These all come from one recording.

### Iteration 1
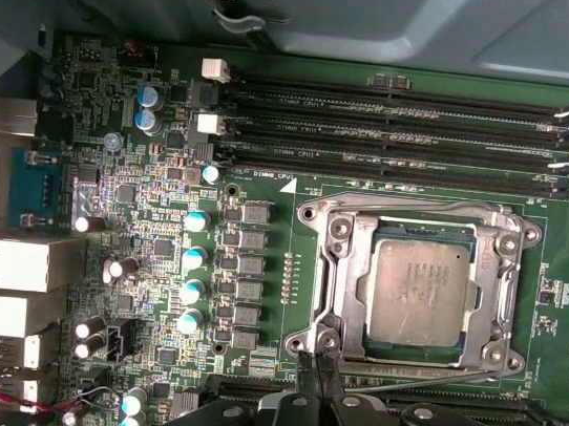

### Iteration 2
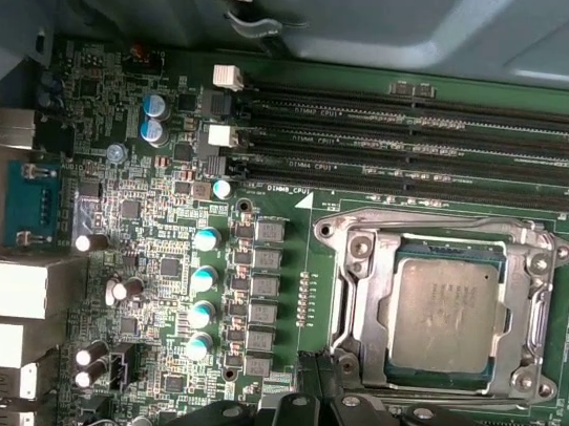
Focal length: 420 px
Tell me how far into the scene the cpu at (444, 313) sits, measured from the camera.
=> 0.158 m
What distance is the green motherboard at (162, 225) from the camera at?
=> 0.162 m
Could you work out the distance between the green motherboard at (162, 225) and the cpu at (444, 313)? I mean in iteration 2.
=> 0.114 m
